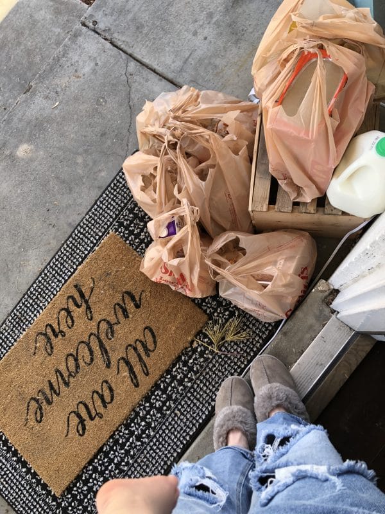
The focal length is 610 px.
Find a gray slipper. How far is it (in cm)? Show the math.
Pixel: (234, 412)
Endpoints: (225, 445), (236, 376)
Size in pixels = sqrt((236 - 225)**2 + (445 - 376)**2) = 70 px
Real size ~ 21.9 cm
Distance from the camera = focal length * real size / size in pixels = 610 * 21.9 / 70 = 190.8 cm
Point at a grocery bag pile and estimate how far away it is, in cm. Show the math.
Pixel: (212, 205)
Endpoints: (160, 96), (265, 319)
Size in pixels = sqrt((265 - 160)**2 + (319 - 96)**2) = 246 px
Real size ~ 77.3 cm
Distance from the camera = focal length * real size / size in pixels = 610 * 77.3 / 246 = 191.7 cm
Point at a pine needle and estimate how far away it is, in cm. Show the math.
Pixel: (223, 334)
Endpoints: (196, 342), (246, 330)
Size in pixels = sqrt((246 - 196)**2 + (342 - 330)**2) = 51 px
Real size ~ 17.3 cm
Distance from the camera = focal length * real size / size in pixels = 610 * 17.3 / 51 = 206.9 cm
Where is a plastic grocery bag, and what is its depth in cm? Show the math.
Pixel: (312, 114)
Endpoints: (292, 199), (330, 42)
Size in pixels = sqrt((330 - 292)**2 + (199 - 42)**2) = 162 px
Real size ~ 44.3 cm
Distance from the camera = focal length * real size / size in pixels = 610 * 44.3 / 162 = 166.8 cm
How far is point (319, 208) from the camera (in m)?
1.809
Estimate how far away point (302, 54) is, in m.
1.686
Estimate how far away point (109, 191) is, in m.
2.280
